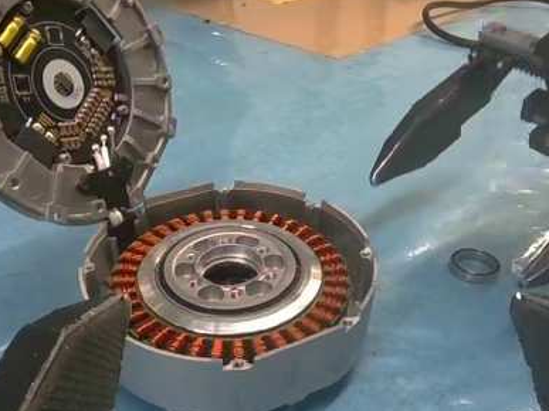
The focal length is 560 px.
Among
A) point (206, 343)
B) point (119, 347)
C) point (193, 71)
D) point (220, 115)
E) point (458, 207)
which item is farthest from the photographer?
point (193, 71)

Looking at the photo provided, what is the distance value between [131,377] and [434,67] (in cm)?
38.1

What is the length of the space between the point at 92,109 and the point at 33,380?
0.144 meters

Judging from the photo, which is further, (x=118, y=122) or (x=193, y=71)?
(x=193, y=71)

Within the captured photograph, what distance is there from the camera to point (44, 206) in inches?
6.87

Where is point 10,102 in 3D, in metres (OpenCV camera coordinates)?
(-0.080, -0.031, 0.170)

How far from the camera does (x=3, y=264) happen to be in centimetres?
22.4

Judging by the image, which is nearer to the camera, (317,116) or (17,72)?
(17,72)

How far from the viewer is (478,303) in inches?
8.52

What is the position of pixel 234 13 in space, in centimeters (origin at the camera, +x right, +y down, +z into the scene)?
(-4.0, -19.1, 57.7)

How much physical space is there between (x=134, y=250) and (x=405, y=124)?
0.416 ft

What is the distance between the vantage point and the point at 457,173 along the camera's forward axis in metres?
0.308

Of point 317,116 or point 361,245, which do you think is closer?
point 361,245

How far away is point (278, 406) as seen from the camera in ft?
0.515

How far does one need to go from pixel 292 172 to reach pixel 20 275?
146 mm

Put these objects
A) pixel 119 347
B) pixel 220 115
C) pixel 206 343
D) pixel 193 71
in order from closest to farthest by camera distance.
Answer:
pixel 119 347
pixel 206 343
pixel 220 115
pixel 193 71

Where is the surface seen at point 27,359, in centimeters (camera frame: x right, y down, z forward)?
(-3.2, 2.0, 7.1)

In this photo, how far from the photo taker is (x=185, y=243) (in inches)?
7.63

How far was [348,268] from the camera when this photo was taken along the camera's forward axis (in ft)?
0.628

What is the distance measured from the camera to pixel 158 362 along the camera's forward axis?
0.145 meters

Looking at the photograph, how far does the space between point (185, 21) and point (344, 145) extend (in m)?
0.280

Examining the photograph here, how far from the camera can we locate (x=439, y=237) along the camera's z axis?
0.834ft

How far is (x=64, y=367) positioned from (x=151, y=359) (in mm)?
77
